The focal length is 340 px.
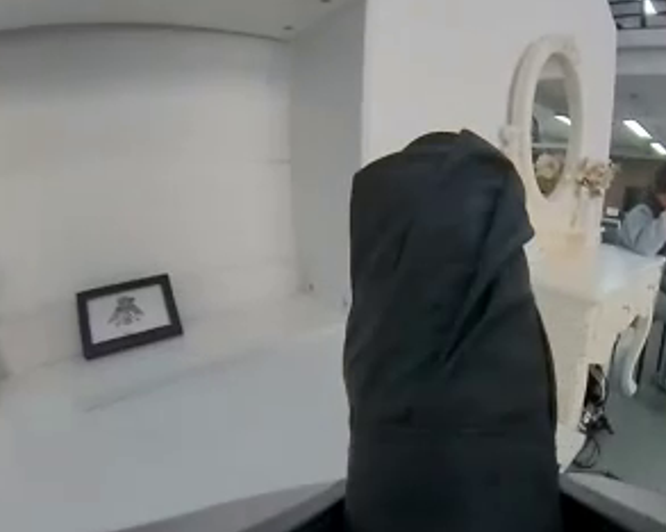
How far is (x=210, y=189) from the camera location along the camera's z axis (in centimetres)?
62.7

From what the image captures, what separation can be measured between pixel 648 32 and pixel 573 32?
277.1cm

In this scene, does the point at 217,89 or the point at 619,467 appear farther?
the point at 619,467

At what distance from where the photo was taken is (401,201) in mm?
110

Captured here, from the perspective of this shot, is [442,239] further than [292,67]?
No

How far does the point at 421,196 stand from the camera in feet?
0.349

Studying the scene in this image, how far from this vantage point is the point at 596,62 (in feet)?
4.289

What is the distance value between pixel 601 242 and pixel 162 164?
1.756 metres

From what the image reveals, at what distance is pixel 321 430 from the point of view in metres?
0.329

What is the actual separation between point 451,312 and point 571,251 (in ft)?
4.392

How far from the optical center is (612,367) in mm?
1293

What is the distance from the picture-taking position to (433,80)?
0.824 meters

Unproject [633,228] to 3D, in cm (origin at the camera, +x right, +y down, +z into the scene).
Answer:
(125.8, -21.2, 110.9)

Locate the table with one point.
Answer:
(80, 442)

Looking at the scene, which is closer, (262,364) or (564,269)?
(262,364)

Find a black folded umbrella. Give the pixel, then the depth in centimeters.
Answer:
(444,353), 8.6 centimeters

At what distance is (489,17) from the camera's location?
0.877 meters

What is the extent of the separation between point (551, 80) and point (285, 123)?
3.858 ft

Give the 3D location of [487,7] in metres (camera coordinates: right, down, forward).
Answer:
(0.400, -0.808, 0.865)
